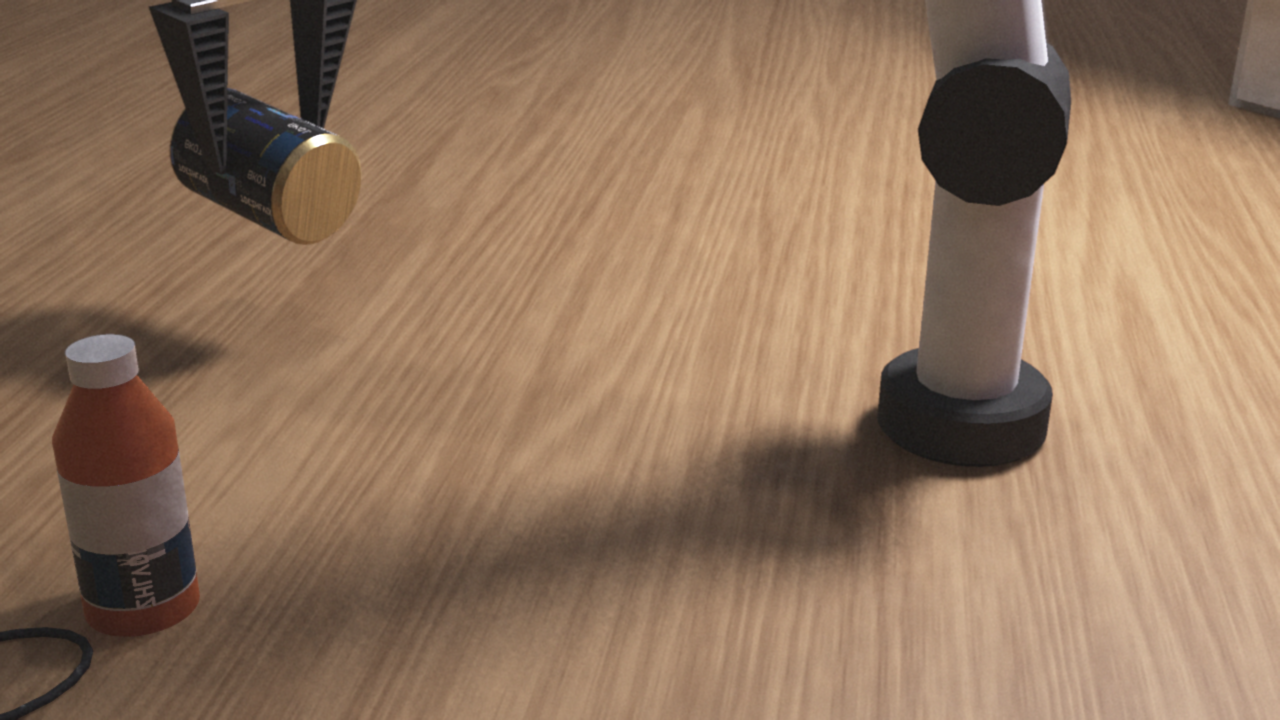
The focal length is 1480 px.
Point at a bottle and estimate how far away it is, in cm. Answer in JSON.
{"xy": [123, 494], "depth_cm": 68.1}
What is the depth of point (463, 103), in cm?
154.2
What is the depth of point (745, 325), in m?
1.05
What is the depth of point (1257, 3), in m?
1.49
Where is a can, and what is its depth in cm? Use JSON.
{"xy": [273, 170], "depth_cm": 91.7}
